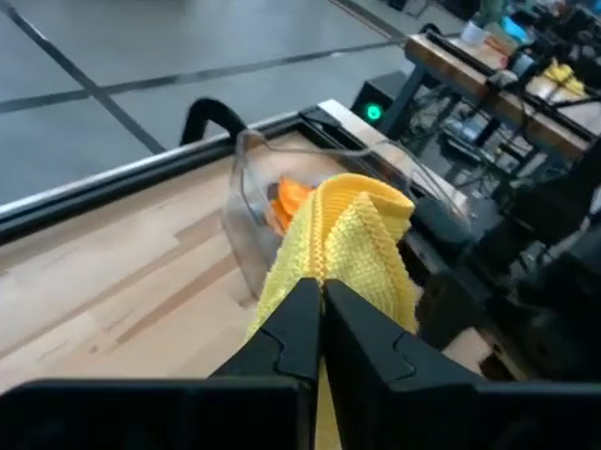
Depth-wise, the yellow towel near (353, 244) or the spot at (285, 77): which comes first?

the yellow towel near (353, 244)

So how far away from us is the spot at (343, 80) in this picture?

10.8 ft

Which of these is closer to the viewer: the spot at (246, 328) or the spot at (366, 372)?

the spot at (366, 372)

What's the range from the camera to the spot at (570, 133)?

4.3 ft

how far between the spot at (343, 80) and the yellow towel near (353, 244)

11.1 ft

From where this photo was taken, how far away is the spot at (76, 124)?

5.8 ft

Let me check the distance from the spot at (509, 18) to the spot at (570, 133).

2.6 ft

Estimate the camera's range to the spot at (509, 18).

5.9 ft

